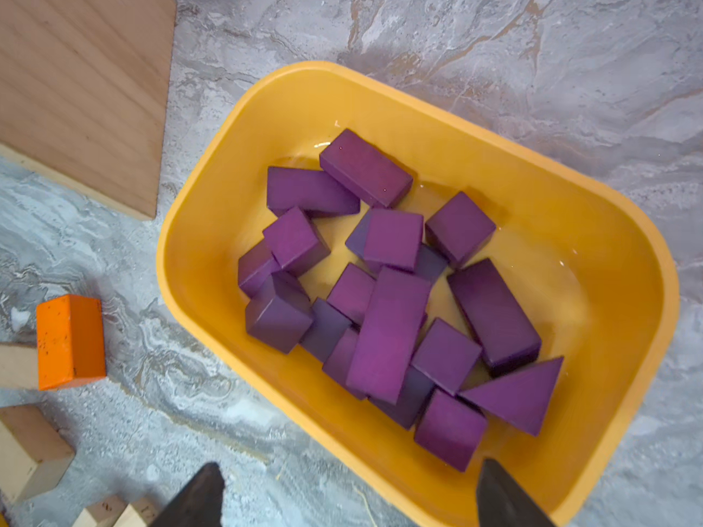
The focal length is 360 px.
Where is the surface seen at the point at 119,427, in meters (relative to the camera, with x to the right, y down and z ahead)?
(-0.172, 0.113, 0.263)

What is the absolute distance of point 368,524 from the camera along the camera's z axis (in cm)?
21.9

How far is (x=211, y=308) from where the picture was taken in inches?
8.86

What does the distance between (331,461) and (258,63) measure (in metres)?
0.294

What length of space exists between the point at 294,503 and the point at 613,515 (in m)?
0.181

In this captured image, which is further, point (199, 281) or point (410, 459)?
point (199, 281)

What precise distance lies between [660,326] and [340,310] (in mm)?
156

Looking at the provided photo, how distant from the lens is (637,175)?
23.3cm

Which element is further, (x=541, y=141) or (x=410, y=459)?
(x=541, y=141)

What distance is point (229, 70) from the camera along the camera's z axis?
0.315 metres

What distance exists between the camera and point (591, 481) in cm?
14.7

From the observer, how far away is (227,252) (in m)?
0.261

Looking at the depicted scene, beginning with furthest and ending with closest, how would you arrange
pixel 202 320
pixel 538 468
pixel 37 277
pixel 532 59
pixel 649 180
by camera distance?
pixel 37 277 > pixel 532 59 > pixel 649 180 > pixel 202 320 > pixel 538 468

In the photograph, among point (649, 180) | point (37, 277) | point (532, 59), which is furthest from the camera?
point (37, 277)

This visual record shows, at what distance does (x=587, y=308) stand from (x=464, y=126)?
4.79 inches

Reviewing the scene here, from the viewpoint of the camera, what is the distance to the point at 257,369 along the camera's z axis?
0.190 m

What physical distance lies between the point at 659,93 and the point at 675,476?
21.4 centimetres

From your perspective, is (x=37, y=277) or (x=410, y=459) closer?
(x=410, y=459)

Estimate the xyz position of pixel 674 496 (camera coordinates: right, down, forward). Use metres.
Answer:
(0.170, 0.115, 0.194)

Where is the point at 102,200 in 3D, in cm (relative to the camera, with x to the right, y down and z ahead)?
(-17.8, -4.2, 25.8)

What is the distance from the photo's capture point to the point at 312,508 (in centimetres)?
22.7

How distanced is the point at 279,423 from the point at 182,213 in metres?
0.141

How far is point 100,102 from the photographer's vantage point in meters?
0.252
